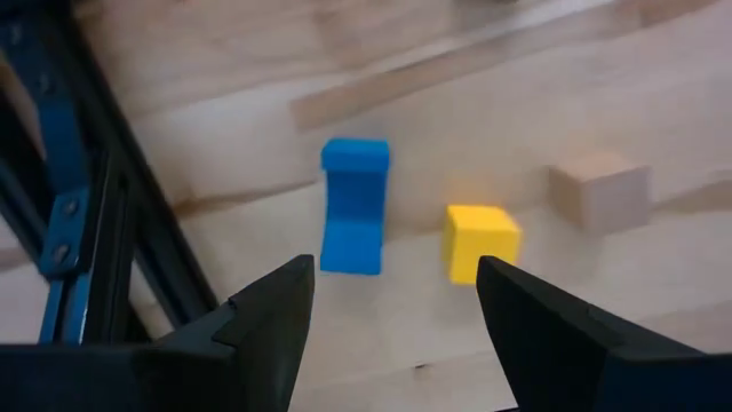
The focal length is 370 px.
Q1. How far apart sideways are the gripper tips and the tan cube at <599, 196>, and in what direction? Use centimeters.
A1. right 9.6 cm

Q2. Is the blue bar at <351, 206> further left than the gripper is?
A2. yes

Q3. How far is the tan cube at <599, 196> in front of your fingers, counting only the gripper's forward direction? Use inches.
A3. 2.6 in

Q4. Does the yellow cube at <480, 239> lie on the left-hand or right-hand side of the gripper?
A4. right

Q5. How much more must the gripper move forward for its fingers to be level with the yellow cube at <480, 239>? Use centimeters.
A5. 5.8 cm

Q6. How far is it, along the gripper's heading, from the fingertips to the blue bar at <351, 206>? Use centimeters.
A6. 7.2 cm

